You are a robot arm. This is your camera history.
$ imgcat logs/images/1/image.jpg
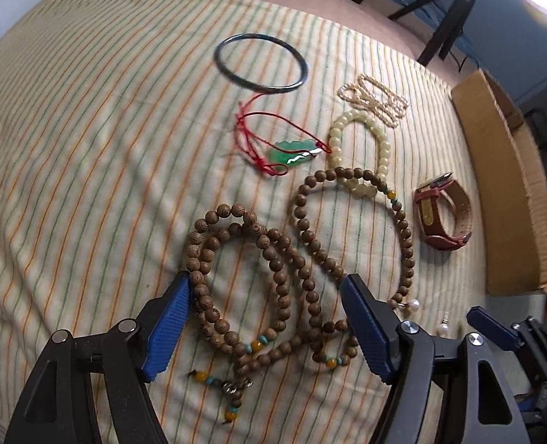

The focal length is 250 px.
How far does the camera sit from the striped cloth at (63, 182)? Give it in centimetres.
Approx. 10.0 cm.
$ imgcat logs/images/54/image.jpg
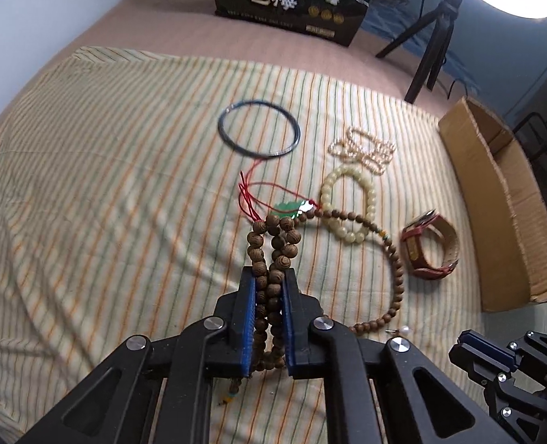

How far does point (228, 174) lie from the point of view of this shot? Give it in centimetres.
Approx. 17.8 cm.
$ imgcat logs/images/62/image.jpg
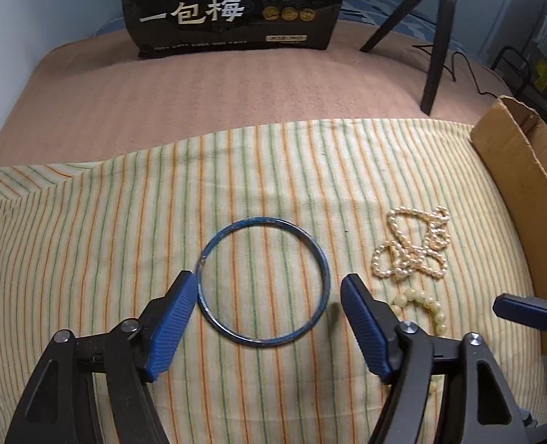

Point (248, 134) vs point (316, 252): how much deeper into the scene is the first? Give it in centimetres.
Approx. 3.0 cm.
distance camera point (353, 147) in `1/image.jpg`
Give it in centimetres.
Approx. 15.6 cm.
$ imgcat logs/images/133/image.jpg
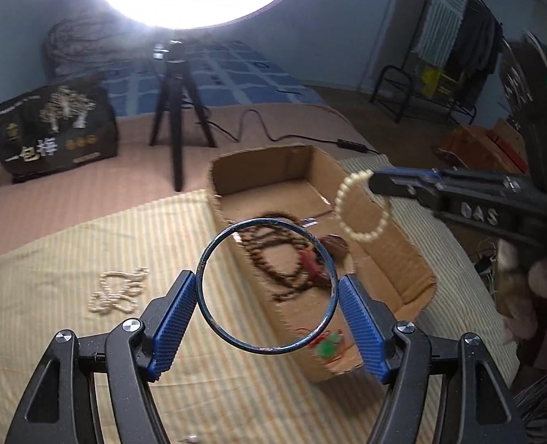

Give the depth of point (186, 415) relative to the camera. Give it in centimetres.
Approx. 15.9 cm.
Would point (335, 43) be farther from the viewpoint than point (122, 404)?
Yep.
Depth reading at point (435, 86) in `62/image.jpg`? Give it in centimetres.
Approx. 19.8 cm.
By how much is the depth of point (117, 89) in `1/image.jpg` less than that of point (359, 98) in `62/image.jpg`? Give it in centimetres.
8.4 cm.
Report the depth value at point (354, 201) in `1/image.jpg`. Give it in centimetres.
Approx. 14.5 cm.
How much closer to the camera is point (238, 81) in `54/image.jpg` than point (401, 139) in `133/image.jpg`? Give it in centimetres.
120.1 cm.
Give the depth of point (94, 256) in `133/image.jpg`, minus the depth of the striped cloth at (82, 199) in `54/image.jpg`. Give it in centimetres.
8.7 cm.
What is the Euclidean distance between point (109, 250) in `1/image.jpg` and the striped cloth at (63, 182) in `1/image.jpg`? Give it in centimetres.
Approx. 5.0 cm.
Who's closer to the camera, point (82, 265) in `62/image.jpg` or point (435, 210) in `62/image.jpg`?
Point (82, 265) in `62/image.jpg`.
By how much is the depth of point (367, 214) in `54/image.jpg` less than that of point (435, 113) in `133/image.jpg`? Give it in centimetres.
201.1 cm.
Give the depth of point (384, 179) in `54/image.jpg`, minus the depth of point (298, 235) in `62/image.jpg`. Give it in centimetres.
7.0 cm.
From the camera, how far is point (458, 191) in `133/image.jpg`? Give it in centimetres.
Approx. 9.3 cm.
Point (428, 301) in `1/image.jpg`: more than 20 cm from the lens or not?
Nope.
